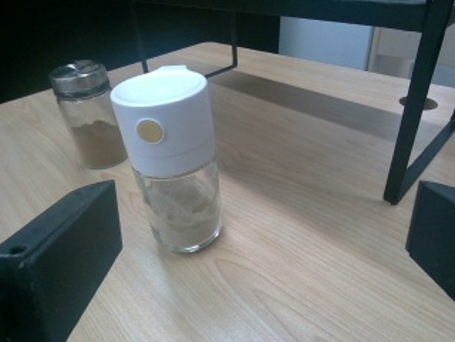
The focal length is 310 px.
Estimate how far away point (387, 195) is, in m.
0.32
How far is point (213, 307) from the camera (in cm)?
24.0
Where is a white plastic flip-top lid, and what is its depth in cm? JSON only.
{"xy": [161, 104], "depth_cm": 19.8}
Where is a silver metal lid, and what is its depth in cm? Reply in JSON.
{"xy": [80, 79], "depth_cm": 35.0}
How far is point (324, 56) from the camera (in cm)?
187.6
